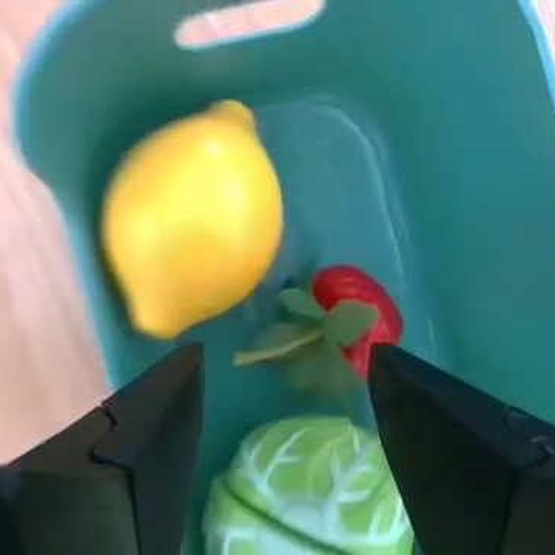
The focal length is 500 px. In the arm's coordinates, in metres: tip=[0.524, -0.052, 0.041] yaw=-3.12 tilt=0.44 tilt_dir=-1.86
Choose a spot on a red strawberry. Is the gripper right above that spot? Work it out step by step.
Red strawberry: at (343, 282)
Going straight down, the gripper lands at: (266, 357)
Gap right in the picture ≈ 0.019 m
Gap up in the picture ≈ 0.021 m
Picture right, in the arm's axes = (cos(yaw), sin(yaw)) = (cos(-3.12), sin(-3.12)) = (-1.000, -0.022)
Picture up, in the arm's axes = (-sin(yaw), cos(yaw)) = (0.022, -1.000)
Move = gap right · picture right + gap up · picture up = 0.019 · (-1.000, -0.022) + 0.021 · (0.022, -1.000) = (-0.019, -0.021) m
New position = tip + move = (0.524, -0.052) + (-0.019, -0.021) = (0.505, -0.073) m
Length of the move = √((-0.019)² + (-0.021)²) = 0.028 m
Lined up (within 0.02 m)? 0.028 ≥ 0.02, so no
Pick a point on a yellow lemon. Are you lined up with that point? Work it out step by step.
Yellow lemon: at (191, 222)
Going straight down, the gripper lands at: (266, 357)
Gap right in the picture ≈ -0.022 m
Gap up in the picture ≈ 0.031 m
Picture right, in the arm's axes = (cos(yaw), sin(yaw)) = (cos(-3.12), sin(-3.12)) = (-1.000, -0.022)
Picture up, in the arm's axes = (-sin(yaw), cos(yaw)) = (0.022, -1.000)
Move = gap right · picture right + gap up · picture up = -0.022 · (-1.000, -0.022) + 0.031 · (0.022, -1.000) = (0.023, -0.031) m
New position = tip + move = (0.524, -0.052) + (0.023, -0.031) = (0.547, -0.083) m
Length of the move = √(0.023² + (-0.031)²) = 0.039 m
Lined up (within 0.02 m)? 0.039 ≥ 0.02, so no
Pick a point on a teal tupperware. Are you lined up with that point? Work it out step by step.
Teal tupperware: at (401, 93)
Going straight down, the gripper lands at: (266, 357)
Gap right in the picture ≈ 0.035 m
Gap up in the picture ≈ 0.071 m
Picture right, in the arm's axes = (cos(yaw), sin(yaw)) = (cos(-3.12), sin(-3.12)) = (-1.000, -0.022)
Picture up, in the arm's axes = (-sin(yaw), cos(yaw)) = (0.022, -1.000)
Move = gap right · picture right + gap up · picture up = 0.035 · (-1.000, -0.022) + 0.071 · (0.022, -1.000) = (-0.033, -0.072) m
New position = tip + move = (0.524, -0.052) + (-0.033, -0.072) = (0.491, -0.124) m
Length of the move = √((-0.033)² + (-0.072)²) = 0.079 m
Lined up (within 0.02 m)? 0.079 ≥ 0.02, so no
